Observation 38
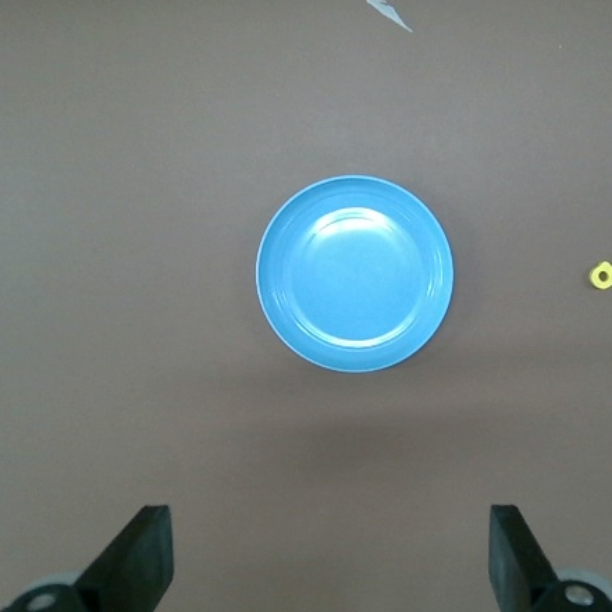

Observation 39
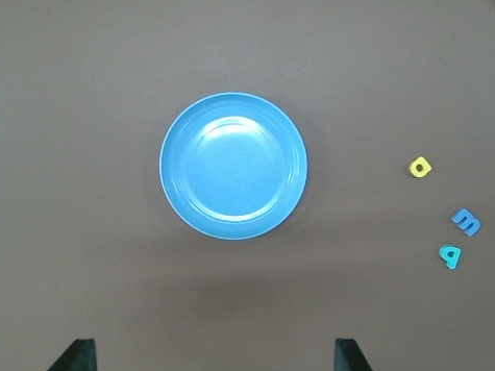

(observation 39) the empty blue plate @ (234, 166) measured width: 20.0 cm
